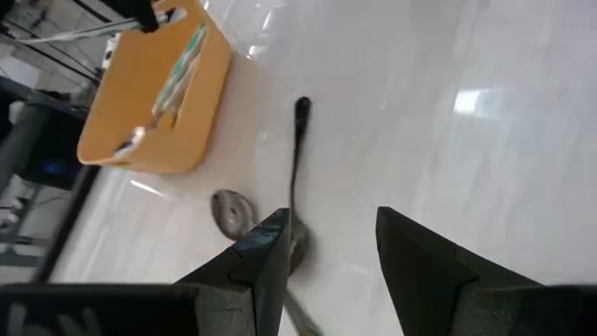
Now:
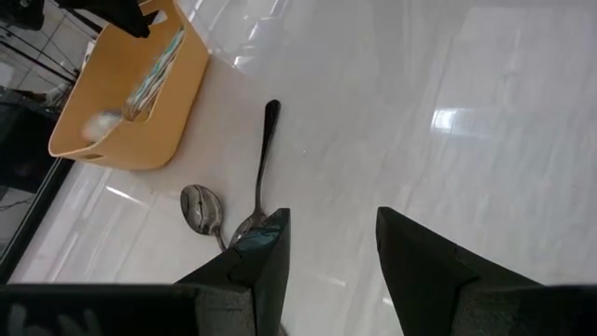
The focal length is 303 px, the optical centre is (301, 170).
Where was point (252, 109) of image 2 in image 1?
[279, 106]
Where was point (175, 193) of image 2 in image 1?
[206, 198]
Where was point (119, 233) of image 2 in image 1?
[152, 238]
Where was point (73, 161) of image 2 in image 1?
[102, 167]
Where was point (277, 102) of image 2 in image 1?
[307, 100]
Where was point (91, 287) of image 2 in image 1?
on the gripper
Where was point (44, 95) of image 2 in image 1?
[69, 94]
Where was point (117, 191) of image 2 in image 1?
[148, 195]
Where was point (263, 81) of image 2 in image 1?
[290, 77]
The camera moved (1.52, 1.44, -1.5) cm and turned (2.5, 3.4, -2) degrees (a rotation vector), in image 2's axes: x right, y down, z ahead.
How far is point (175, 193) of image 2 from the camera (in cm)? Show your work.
In image 1: (206, 198)
Lens distortion: small
Corrected for the turn = (206, 198) rotated by (-2.5, -3.4, 2) degrees = (184, 208)
Disparity in y = 208 - 193 = 15 px
Pixels from centre = 208 - 170 = 38 px
Depth = (focal length * move down - pixels from centre * move ahead) / disparity = (303 * 1.44 - 38 * (-1.5)) / 15 = (436.32 - (-57)) / 15 = 493.32 / 15 = 32.9 cm
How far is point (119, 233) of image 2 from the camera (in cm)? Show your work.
In image 1: (152, 238)
Lens distortion: small
Corrected for the turn = (152, 238) rotated by (-2.5, -3.4, 2) degrees = (125, 249)
Disparity in y = 249 - 233 = 16 px
Pixels from centre = 249 - 170 = 79 px
Depth = (focal length * move down - pixels from centre * move ahead) / disparity = (303 * 1.44 - 79 * (-1.5)) / 16 = (436.32 - (-118.5)) / 16 = 554.82 / 16 = 34.7 cm
